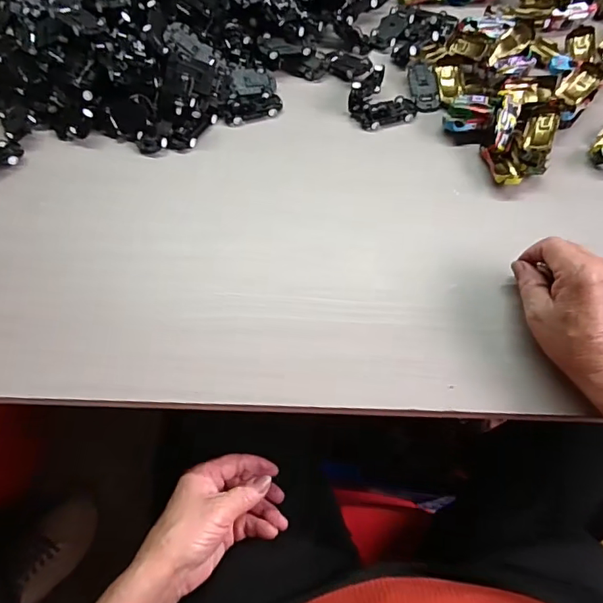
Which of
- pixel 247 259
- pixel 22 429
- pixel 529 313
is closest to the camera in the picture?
pixel 529 313

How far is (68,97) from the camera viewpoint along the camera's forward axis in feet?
1.645

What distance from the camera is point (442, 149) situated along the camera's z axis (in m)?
0.498

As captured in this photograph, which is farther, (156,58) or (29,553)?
(29,553)

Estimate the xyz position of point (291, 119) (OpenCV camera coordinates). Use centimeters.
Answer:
(-1.0, -19.5, 52.7)

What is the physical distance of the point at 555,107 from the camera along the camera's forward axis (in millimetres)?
482

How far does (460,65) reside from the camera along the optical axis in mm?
539

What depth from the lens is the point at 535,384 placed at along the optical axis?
393 millimetres

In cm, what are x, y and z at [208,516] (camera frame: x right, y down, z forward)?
(-7.1, 16.7, 39.4)

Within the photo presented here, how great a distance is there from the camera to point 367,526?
1.727ft

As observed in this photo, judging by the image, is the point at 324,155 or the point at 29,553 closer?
the point at 324,155

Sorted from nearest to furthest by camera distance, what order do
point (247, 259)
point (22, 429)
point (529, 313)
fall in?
point (529, 313) → point (247, 259) → point (22, 429)

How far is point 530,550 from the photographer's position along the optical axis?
480 mm

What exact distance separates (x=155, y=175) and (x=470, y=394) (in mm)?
372

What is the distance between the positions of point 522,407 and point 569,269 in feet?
0.384

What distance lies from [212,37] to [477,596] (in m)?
0.553

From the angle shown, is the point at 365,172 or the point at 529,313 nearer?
the point at 529,313

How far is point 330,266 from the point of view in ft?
1.595

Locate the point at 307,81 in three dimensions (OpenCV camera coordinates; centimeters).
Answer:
(0.8, -24.8, 55.1)

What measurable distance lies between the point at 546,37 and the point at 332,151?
0.296 metres

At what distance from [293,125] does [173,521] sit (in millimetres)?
391

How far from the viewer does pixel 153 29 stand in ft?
1.602

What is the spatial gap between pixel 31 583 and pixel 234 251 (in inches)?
31.55
